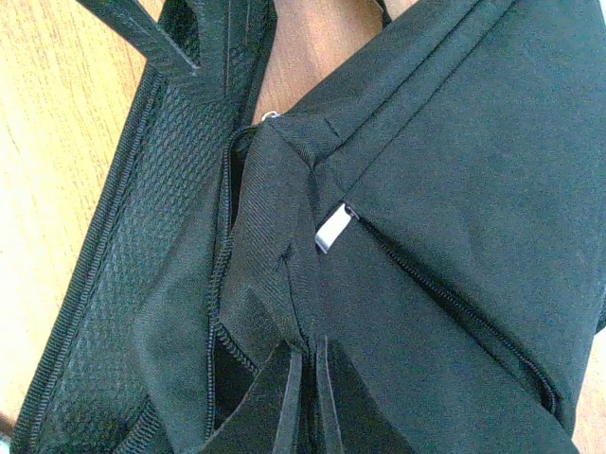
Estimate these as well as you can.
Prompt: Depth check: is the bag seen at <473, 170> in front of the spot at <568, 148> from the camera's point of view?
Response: yep

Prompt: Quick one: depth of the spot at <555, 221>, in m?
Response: 0.215 meters

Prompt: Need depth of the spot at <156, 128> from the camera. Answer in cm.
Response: 21.0 centimeters

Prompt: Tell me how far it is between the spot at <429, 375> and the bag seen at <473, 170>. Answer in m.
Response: 0.111 meters

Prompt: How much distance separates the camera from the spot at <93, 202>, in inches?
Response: 7.9 inches

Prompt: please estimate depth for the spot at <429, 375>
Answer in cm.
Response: 14.2 centimeters

